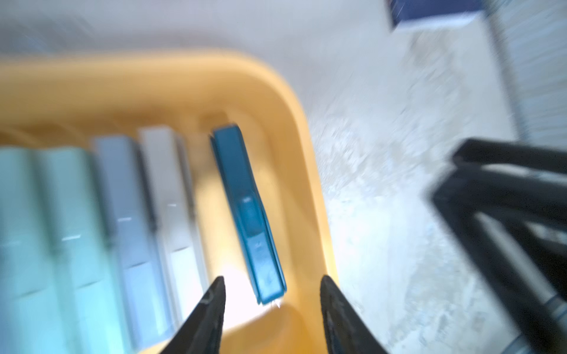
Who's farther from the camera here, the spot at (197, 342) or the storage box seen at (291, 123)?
The storage box seen at (291, 123)
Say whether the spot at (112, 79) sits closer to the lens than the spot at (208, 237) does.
Yes
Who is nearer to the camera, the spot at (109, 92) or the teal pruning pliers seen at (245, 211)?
The spot at (109, 92)
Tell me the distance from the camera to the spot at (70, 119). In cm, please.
~12.9 cm
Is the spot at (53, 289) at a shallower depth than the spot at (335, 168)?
Yes
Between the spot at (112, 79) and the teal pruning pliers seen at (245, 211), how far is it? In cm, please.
~11.1 cm
